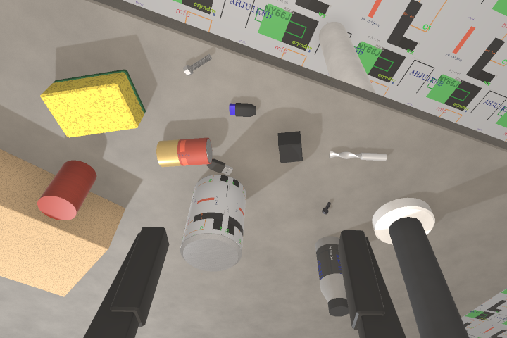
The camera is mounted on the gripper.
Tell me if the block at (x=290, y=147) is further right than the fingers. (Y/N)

Y

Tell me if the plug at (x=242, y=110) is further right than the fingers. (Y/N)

N

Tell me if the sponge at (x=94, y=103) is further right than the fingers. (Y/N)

N

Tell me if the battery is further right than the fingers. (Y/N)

N

